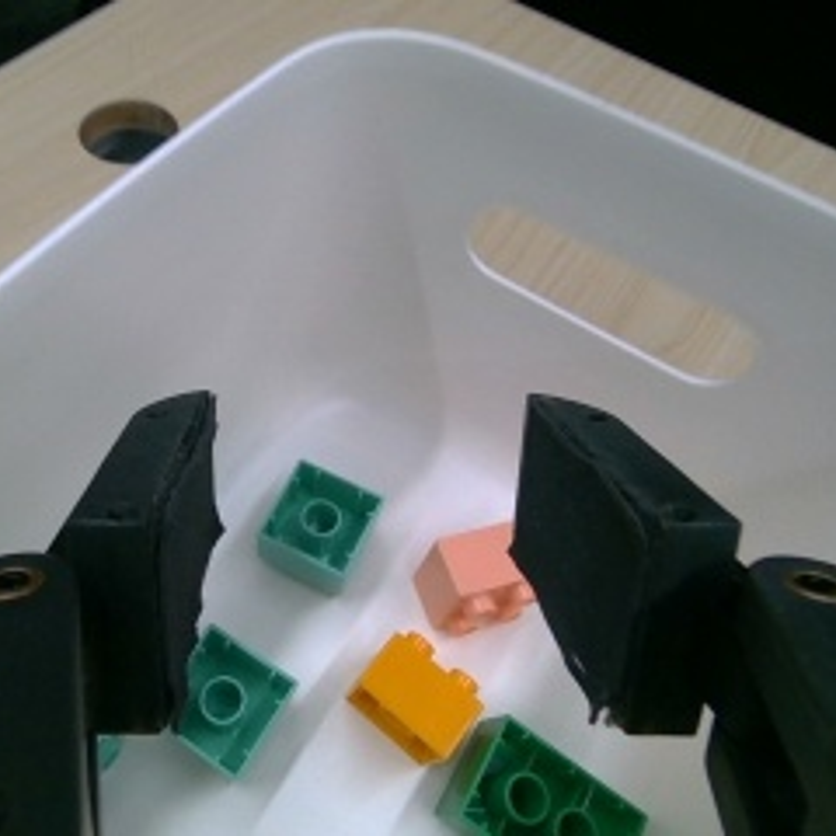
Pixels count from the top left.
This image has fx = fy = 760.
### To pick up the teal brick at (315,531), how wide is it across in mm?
31 millimeters

